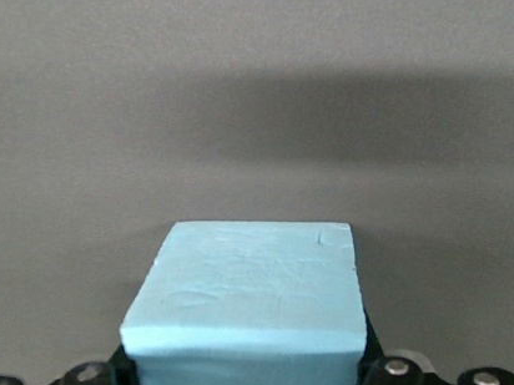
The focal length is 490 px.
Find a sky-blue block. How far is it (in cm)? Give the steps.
Location: (243, 325)
Edge pixels: (122, 339), (366, 339)
Size in pixels = 366 - 122 = 244 px
True size ~ 5.9 cm
Depth = focal length * true size / size in pixels = 490 * 5.9 / 244 = 11.8 cm
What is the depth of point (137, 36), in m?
0.150
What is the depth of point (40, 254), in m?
0.175
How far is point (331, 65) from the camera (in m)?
0.151
